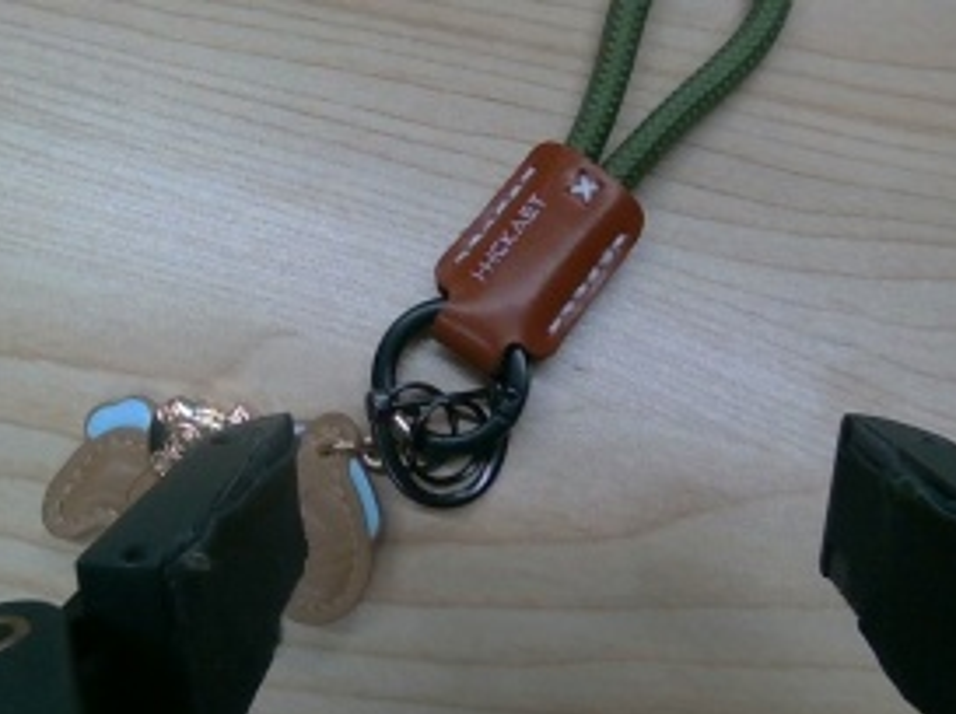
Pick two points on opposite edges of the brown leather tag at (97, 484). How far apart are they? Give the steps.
True size ≈ 2.2 cm
Opposite edges: (51, 531), (145, 437)
Apparent size = √((145 - 51)² + (531 - 437)²) = 133 px
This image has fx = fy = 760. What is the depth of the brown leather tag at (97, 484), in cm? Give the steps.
Distance from the camera = focal length · true size / apparent size = 760 · 2.2 / 133 = 12.6 cm
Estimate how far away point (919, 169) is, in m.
0.142
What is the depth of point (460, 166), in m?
0.141
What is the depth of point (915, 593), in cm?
7.9
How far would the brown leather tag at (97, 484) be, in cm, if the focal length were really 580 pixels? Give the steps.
Distance from the camera = focal length · true size / apparent size = 580 · 2.2 / 133 = 9.6 cm
